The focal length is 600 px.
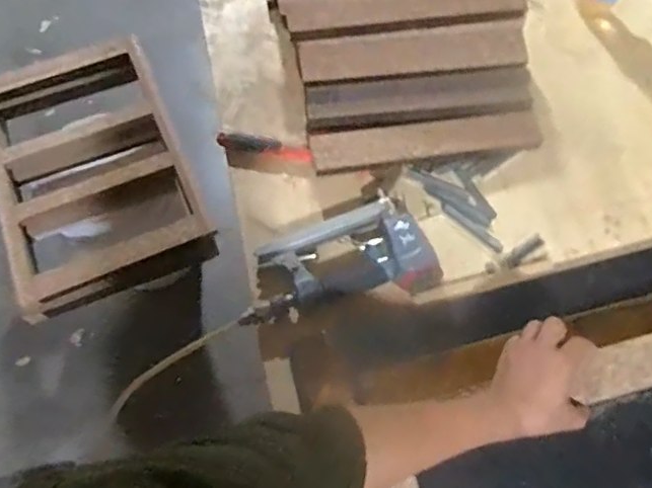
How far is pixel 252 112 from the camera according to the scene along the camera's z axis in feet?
2.876

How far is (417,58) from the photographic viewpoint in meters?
0.821

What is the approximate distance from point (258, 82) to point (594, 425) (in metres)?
0.642

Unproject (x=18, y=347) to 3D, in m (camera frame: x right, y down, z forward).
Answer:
(-0.786, 0.267, 1.590)

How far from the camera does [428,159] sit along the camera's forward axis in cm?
78.4

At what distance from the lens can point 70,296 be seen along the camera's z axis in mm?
1167

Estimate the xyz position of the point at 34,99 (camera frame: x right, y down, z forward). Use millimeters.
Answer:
(-652, -325, 1390)

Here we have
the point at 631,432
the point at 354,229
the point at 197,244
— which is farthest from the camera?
the point at 197,244

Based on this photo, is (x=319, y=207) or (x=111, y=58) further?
(x=111, y=58)

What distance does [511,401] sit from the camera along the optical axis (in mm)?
538

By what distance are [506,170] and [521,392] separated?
0.358 metres

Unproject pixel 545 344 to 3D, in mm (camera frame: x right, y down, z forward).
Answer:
(216, 99, 576)

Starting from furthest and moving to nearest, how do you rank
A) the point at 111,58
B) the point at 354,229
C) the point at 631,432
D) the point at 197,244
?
1. the point at 111,58
2. the point at 197,244
3. the point at 354,229
4. the point at 631,432

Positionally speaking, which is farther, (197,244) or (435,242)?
(197,244)

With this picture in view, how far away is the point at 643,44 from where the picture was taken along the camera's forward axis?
34.92 inches

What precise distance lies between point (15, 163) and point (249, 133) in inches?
28.21

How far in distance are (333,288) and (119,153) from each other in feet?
2.821

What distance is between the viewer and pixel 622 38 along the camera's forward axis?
2.951 ft

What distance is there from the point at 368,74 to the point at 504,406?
49.2cm

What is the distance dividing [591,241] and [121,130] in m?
1.019

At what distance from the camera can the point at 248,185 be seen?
2.651ft

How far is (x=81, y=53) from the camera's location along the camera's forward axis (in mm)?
1425

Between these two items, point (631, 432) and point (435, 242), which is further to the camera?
point (435, 242)
